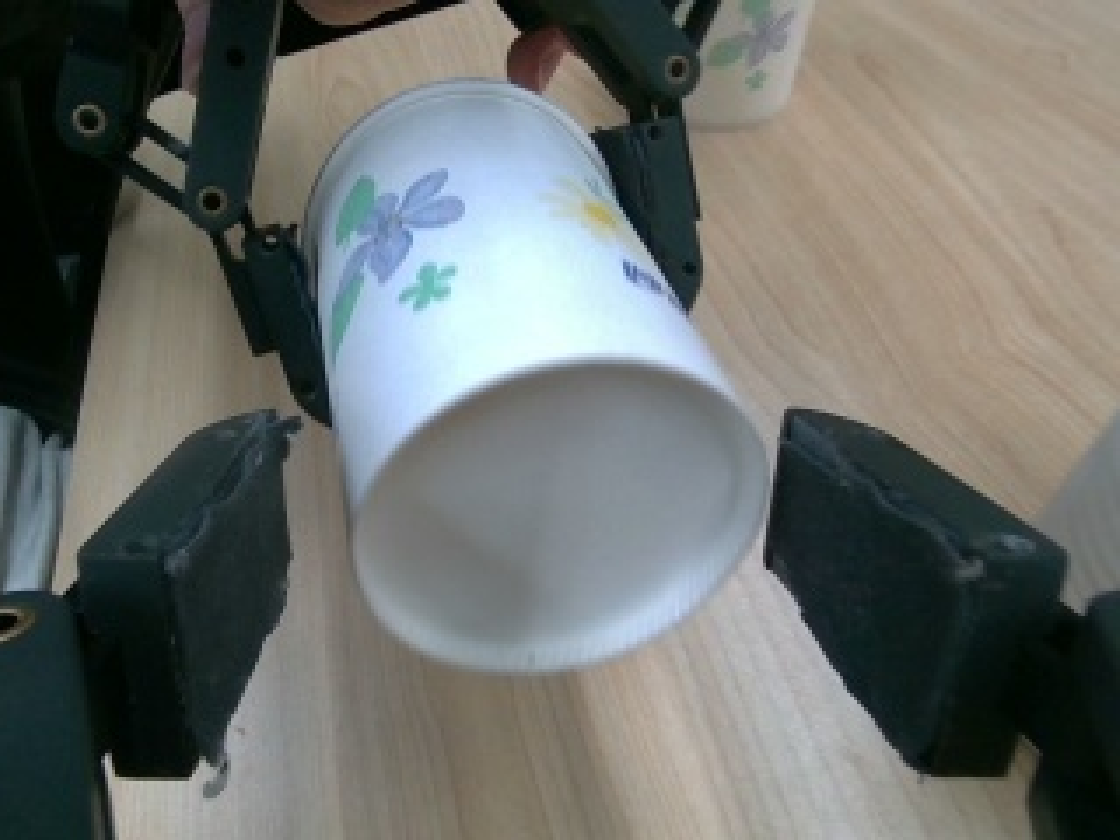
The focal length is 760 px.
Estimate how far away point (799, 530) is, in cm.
8.7
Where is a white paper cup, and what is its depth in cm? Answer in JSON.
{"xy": [554, 460], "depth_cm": 7.7}
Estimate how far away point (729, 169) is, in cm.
30.3
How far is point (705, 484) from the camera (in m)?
0.081
